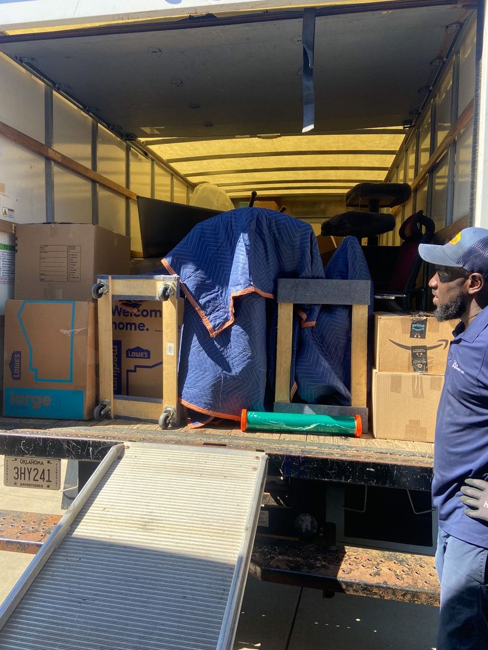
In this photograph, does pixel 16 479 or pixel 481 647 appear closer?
pixel 481 647

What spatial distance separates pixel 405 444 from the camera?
2.06 meters

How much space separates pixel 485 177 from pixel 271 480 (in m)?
1.55

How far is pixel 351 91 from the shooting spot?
134 inches

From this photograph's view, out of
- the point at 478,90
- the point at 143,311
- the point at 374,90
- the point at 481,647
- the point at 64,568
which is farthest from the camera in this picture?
the point at 374,90

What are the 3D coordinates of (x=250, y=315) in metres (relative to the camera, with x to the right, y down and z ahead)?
(0.03, -0.05, 2.28)

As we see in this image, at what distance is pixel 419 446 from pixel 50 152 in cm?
271

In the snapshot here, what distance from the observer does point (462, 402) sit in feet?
4.73

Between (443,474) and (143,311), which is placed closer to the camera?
(443,474)

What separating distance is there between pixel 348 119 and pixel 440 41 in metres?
1.33

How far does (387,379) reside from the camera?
6.99 ft

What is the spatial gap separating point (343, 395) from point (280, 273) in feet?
2.23

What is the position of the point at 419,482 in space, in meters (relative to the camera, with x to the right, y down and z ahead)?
(0.65, 0.58, 1.77)

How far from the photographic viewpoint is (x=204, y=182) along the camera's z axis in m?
5.93

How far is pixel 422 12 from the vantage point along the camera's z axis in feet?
7.75

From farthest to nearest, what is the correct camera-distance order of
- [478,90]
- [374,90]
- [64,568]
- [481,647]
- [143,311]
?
[374,90] > [143,311] > [478,90] > [64,568] > [481,647]

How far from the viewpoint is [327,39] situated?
2.68 meters

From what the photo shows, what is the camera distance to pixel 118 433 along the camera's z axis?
214 cm

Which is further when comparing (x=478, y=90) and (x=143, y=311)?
(x=143, y=311)

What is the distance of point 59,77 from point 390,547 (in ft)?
10.9

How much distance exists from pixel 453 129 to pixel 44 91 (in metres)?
2.53

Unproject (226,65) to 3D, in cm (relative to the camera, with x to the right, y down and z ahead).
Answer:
(-11, -163, 301)

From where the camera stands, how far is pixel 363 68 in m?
3.04
